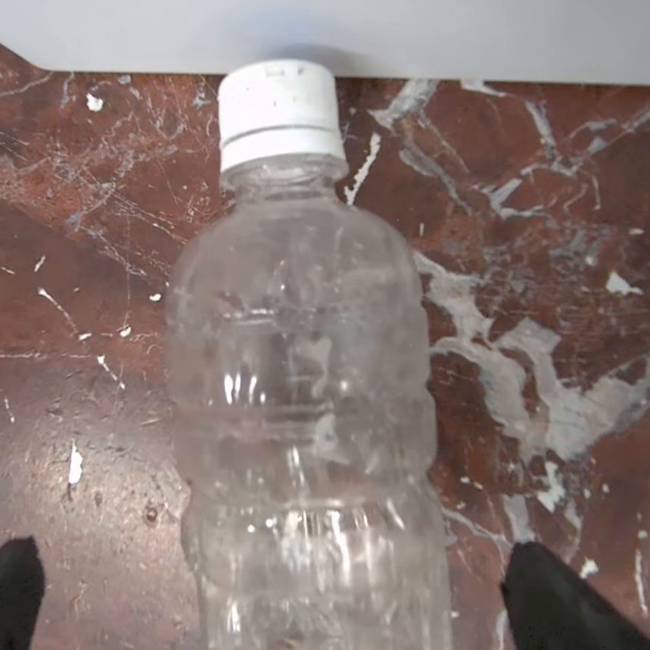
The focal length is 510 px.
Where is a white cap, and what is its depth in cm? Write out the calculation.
Pixel: (278, 96)
Edges: (219, 119), (337, 107)
Size in pixels = √((337 − 219)² + (119 − 107)²) = 119 px
Physical size ≈ 2.8 cm
Depth = focal length × physical size ÷ size in pixels = 510 × 2.8 ÷ 119 = 12.0 cm
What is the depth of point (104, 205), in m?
0.17
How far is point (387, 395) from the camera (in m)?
0.10
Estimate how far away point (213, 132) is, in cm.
16.7
